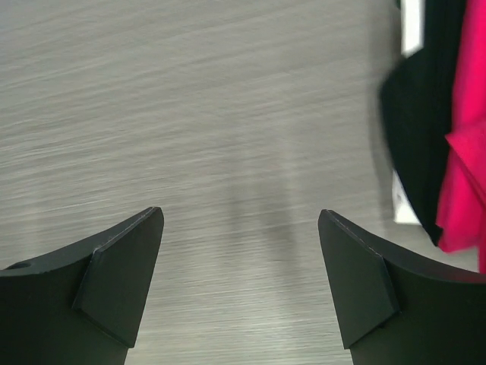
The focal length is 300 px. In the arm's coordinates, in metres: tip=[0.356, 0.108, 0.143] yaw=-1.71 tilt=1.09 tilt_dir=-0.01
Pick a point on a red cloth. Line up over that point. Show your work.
Red cloth: at (461, 212)
Spot straight below the gripper: (272, 229)
Gap right in the picture ≈ 0.126 m
Gap up in the picture ≈ 0.008 m
Picture right, in the arm's axes = (cos(yaw), sin(yaw)) = (cos(-1.71), sin(-1.71)) = (-0.139, -0.990)
Picture up, in the arm's axes = (-sin(yaw), cos(yaw)) = (0.990, -0.139)
Move = gap right · picture right + gap up · picture up = 0.126 · (-0.139, -0.990) + 0.008 · (0.990, -0.139) = (-0.010, -0.126) m
Target = tip + move = (0.356, 0.108) + (-0.010, -0.126) = (0.346, -0.018) m
Distance to move = √((-0.010)² + (-0.126)²) = 0.126 m
Already lined up (within 0.02 m)? 0.126 ≥ 0.02, so no
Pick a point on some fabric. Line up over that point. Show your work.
Fabric: at (415, 91)
Spot straight below the gripper: (272, 229)
Gap right in the picture ≈ 0.115 m
Gap up in the picture ≈ 0.098 m
Picture right, in the arm's axes = (cos(yaw), sin(yaw)) = (cos(-1.71), sin(-1.71)) = (-0.139, -0.990)
Picture up, in the arm's axes = (-sin(yaw), cos(yaw)) = (0.990, -0.139)
Move = gap right · picture right + gap up · picture up = 0.115 · (-0.139, -0.990) + 0.098 · (0.990, -0.139) = (0.081, -0.127) m
Target = tip + move = (0.356, 0.108) + (0.081, -0.127) = (0.437, -0.019) m
Distance to move = √(0.081² + (-0.127)²) = 0.151 m
Already lined up (within 0.02 m)? 0.151 ≥ 0.02, so no
